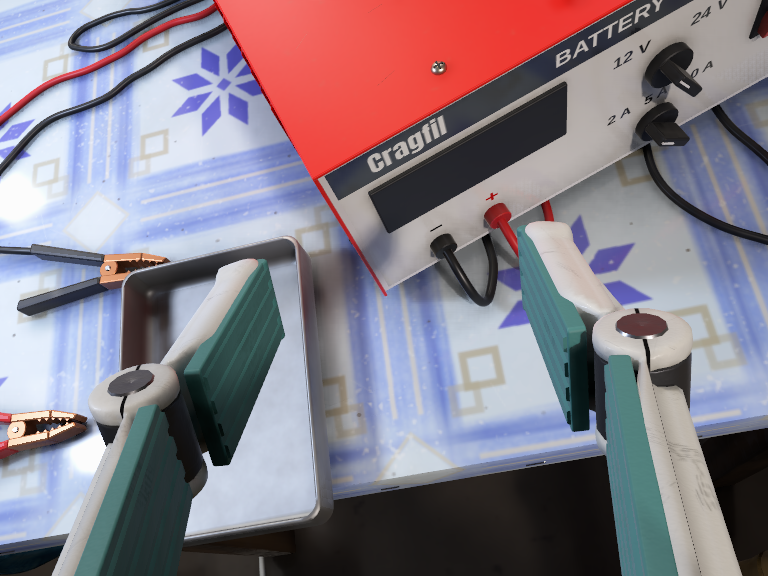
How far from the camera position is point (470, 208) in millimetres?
374

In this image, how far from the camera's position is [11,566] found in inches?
41.36

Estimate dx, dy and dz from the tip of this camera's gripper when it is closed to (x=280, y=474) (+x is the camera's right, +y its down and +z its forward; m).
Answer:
(-0.062, 0.101, 0.218)

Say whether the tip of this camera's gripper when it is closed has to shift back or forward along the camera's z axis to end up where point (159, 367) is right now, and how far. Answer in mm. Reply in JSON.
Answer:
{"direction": "back", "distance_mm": 36}

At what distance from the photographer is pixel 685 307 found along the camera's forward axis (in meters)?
0.377

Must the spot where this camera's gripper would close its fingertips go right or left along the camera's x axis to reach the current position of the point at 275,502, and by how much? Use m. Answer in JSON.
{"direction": "left", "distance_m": 0.064}

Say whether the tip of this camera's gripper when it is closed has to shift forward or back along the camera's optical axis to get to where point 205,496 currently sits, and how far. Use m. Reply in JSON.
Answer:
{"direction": "forward", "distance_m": 0.224}

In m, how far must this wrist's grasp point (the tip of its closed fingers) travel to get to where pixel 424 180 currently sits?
0.165

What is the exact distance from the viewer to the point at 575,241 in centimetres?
40.7

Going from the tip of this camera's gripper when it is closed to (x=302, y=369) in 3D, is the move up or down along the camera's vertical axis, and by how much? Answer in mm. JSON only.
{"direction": "down", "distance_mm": 43}

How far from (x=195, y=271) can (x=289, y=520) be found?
175 millimetres

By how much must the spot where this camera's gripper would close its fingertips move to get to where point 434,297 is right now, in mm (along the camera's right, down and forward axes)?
(28, 0, 241)

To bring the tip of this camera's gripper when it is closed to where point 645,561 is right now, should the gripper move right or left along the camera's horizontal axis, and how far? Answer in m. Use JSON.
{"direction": "right", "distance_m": 0.027}

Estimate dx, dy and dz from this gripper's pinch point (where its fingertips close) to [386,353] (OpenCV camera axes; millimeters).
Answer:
(-1, 33, 235)

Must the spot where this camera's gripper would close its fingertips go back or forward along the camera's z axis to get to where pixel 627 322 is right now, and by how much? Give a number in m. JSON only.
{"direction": "back", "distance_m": 0.049}

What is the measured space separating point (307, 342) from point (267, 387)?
0.045m

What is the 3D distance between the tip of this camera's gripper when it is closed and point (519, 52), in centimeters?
16.6

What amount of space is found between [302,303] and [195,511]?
5.29 inches

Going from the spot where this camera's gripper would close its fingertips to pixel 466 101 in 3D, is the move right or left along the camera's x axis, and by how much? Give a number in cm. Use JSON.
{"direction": "right", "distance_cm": 3.3}

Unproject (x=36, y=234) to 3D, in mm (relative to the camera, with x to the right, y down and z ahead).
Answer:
(-257, -40, 506)
